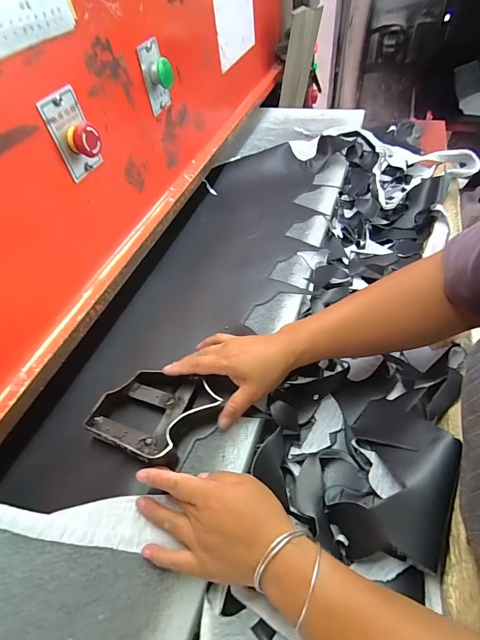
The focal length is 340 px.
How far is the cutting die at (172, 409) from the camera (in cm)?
40.8
